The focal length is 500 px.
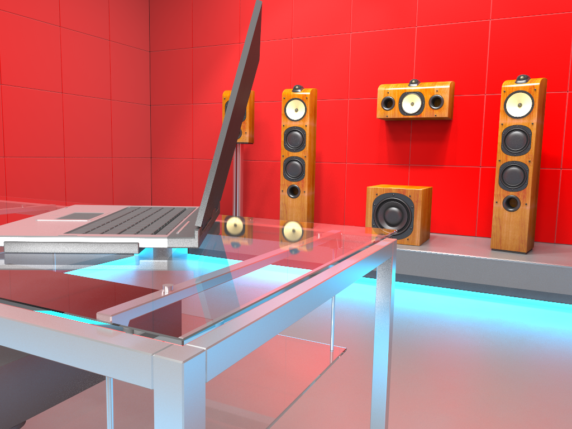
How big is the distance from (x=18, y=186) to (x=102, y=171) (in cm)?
80

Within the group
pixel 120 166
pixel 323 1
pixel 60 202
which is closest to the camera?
pixel 60 202

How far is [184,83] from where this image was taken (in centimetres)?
455

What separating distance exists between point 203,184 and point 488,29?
265cm

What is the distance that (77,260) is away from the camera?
1.74 ft

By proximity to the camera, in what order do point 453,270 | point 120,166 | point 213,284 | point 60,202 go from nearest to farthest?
1. point 213,284
2. point 60,202
3. point 453,270
4. point 120,166

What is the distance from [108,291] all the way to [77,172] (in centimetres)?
398

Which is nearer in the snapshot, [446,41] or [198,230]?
[198,230]

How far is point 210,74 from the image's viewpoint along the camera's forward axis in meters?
4.42

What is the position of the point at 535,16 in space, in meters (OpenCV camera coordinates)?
(1.64, -1.30, 3.25)

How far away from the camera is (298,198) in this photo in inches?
140

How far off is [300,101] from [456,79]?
3.67 feet

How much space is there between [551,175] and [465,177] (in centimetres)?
54

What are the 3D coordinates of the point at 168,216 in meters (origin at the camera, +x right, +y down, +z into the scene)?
(-0.18, 0.00, 0.76)

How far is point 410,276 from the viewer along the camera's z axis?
3.20 m

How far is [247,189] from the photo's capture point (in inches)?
172

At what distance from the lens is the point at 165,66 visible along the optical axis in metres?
4.63

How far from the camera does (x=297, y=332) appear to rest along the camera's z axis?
2.27 metres

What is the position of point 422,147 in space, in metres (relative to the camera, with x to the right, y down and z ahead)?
(1.01, -0.49, 3.66)

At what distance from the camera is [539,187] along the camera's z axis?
3342 mm

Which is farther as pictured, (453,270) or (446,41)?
(446,41)

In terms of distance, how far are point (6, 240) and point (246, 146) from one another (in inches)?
150

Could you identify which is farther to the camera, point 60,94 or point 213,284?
point 60,94
